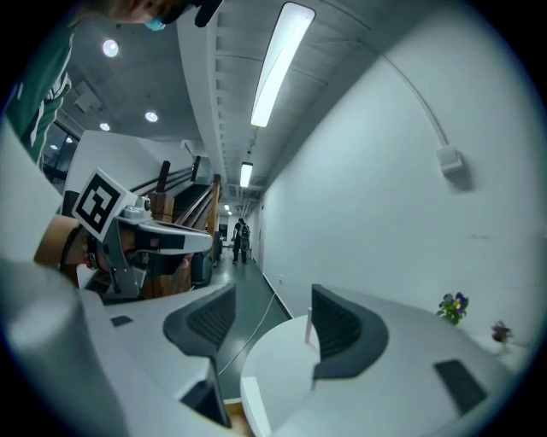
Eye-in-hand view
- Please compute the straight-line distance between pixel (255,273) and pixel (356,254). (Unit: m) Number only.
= 2.94
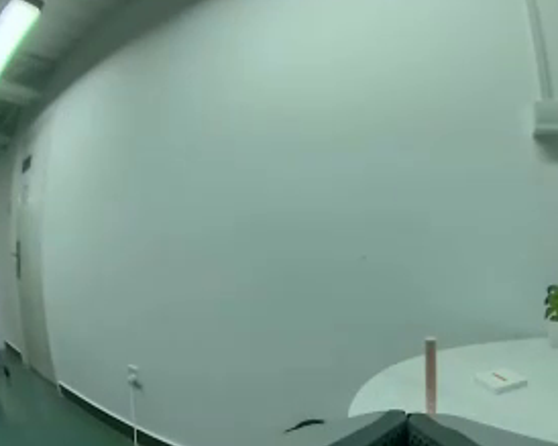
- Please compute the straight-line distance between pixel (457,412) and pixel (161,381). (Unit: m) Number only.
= 1.39
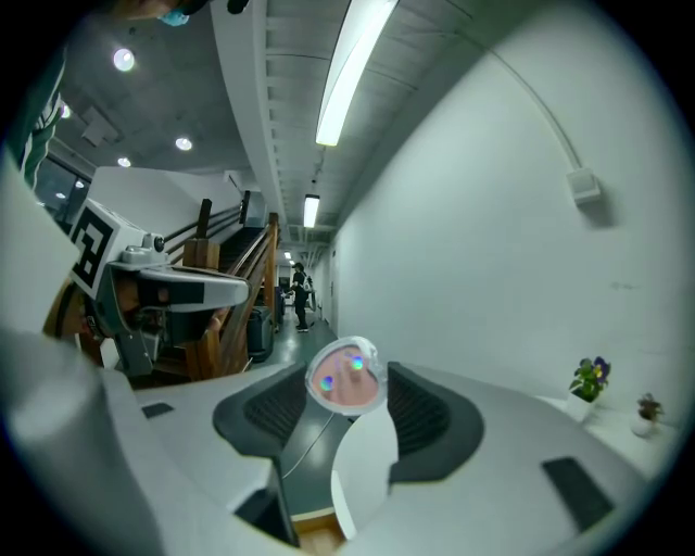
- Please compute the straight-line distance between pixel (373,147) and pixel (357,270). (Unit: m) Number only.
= 1.50
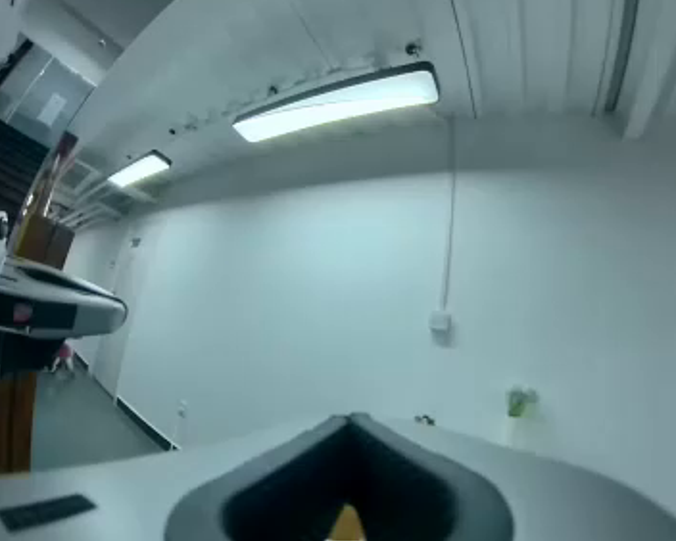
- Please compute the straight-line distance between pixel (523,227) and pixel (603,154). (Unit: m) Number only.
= 0.66
